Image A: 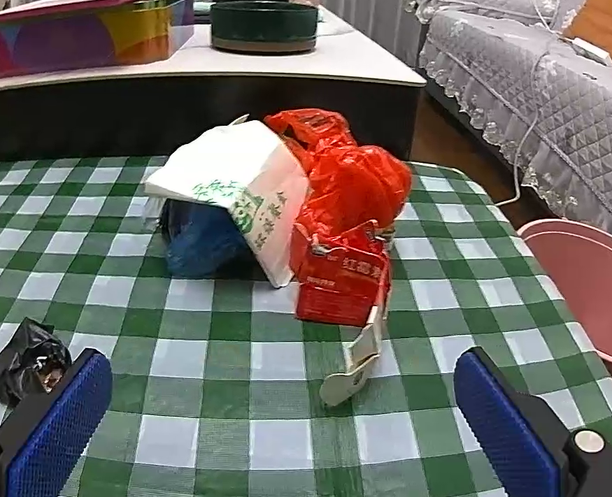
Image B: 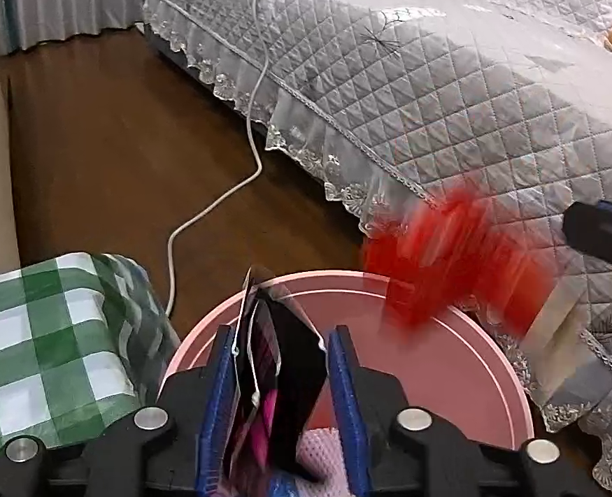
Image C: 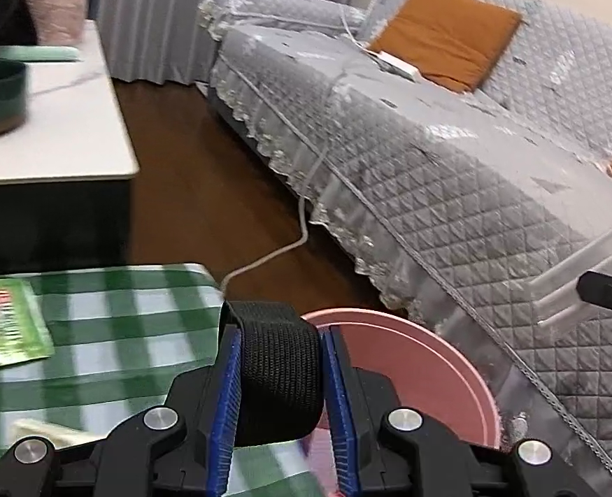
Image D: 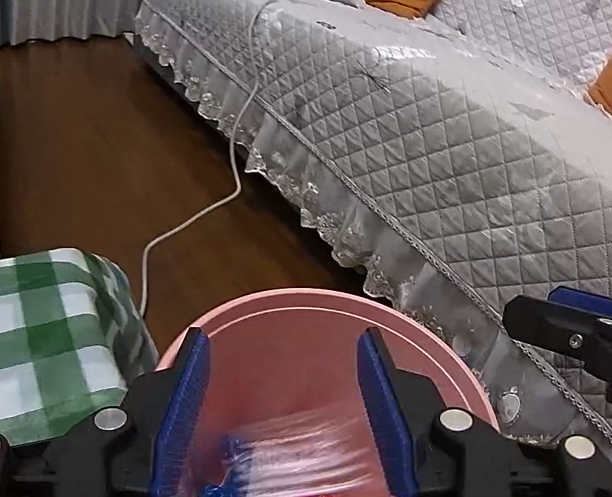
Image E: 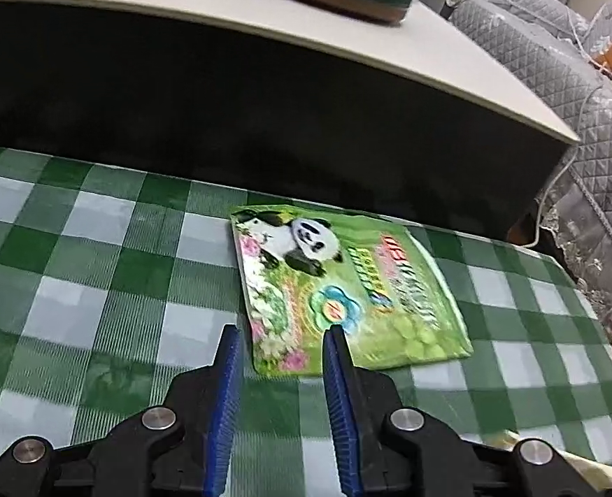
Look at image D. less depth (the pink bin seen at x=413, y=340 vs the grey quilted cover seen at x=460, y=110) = pink bin
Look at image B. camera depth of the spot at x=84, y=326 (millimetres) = 233
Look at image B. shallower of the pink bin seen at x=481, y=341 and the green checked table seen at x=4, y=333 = green checked table
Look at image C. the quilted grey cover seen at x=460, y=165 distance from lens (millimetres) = 673
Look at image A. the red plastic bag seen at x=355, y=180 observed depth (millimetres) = 281
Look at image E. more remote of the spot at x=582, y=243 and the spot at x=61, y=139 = spot at x=582, y=243
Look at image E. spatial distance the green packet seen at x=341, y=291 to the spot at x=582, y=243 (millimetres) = 790
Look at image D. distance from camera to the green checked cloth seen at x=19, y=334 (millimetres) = 209
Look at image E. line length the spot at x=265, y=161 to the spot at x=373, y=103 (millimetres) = 69
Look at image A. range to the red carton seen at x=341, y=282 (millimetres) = 272
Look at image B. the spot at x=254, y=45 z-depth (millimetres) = 805
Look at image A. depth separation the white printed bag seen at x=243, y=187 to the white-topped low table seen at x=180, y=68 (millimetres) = 144
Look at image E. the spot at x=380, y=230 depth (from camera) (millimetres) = 253
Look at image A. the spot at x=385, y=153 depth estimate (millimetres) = 300
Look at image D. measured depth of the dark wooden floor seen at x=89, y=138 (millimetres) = 1016
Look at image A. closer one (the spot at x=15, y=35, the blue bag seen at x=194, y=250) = blue bag seen at x=194, y=250
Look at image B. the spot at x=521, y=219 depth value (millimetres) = 462
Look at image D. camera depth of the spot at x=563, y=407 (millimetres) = 444
